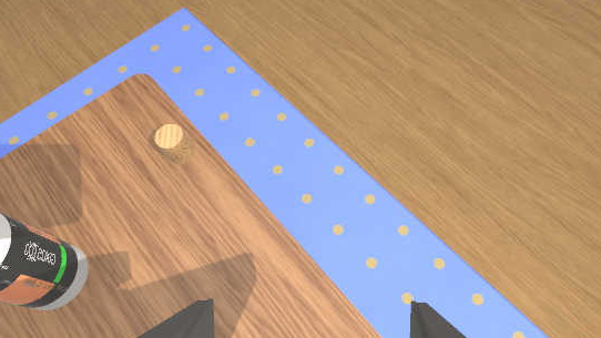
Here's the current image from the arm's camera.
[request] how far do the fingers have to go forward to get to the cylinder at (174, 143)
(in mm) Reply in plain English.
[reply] Projected onto the approach axis, the distance from the fingertips to the cylinder at (174, 143) comes to 211mm.
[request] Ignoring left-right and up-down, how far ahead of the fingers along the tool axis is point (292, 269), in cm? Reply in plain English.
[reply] The forward offset of point (292, 269) from the gripper's fingertips along the approach axis is 18.4cm.
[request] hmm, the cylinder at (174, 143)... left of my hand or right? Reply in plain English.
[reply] To reach the cylinder at (174, 143), the hand has to go left.
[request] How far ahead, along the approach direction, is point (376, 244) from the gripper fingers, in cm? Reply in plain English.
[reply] Measured along the approach axis, the fingertips are short of point (376, 244) by 19.6cm.
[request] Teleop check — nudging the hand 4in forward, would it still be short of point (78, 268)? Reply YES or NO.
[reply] YES
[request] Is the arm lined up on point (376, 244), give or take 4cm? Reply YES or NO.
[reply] NO
